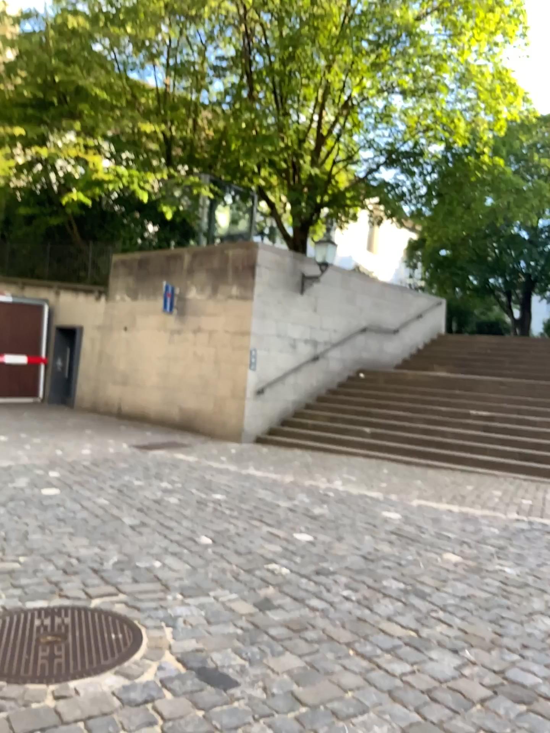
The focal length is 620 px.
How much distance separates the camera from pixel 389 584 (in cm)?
383

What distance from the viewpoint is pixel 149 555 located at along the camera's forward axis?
4152 millimetres

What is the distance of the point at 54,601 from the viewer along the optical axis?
3.27 meters

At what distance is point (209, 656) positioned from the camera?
2719 millimetres

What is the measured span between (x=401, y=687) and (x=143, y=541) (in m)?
2.41

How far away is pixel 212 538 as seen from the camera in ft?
15.3

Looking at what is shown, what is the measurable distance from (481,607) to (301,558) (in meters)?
1.27

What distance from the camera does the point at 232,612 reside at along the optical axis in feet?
10.7

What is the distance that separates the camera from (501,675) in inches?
107

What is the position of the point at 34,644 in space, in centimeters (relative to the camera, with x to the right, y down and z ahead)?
(-104, 124, 267)

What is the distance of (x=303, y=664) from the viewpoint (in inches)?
107

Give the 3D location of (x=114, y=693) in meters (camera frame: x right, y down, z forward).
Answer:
(-0.60, 1.25, 2.31)

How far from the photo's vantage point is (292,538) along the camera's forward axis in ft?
15.7

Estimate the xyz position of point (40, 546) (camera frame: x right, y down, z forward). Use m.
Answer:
(-1.59, 1.28, 4.18)
